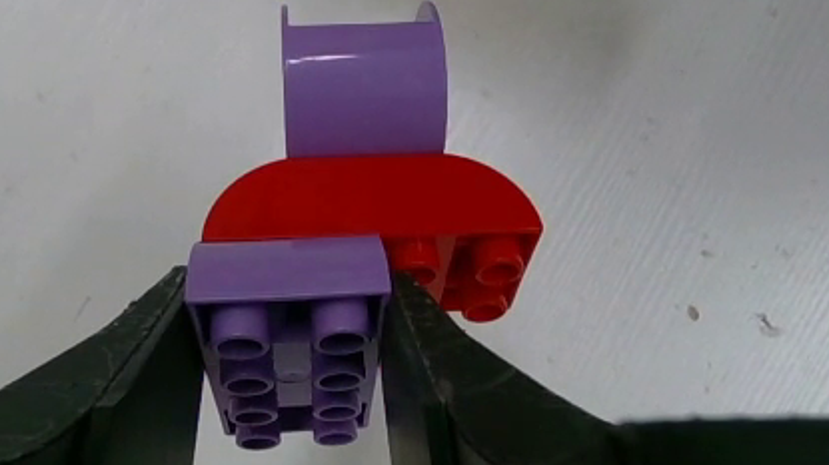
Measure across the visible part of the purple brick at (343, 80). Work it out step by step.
Actual span ~ 3.1 cm
Endpoints: (285, 83), (447, 77)
Span in pixels = sqrt((447 - 285)**2 + (83 - 77)**2) = 162 px
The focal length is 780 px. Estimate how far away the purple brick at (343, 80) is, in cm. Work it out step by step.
Depth = focal length * actual span / span in pixels = 780 * 3.1 / 162 = 14.9 cm
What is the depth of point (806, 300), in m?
0.301
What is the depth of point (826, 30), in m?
0.316
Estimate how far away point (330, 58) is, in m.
0.150
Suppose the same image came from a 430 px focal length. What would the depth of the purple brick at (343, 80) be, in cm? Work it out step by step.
Depth = focal length * actual span / span in pixels = 430 * 3.1 / 162 = 8.2 cm
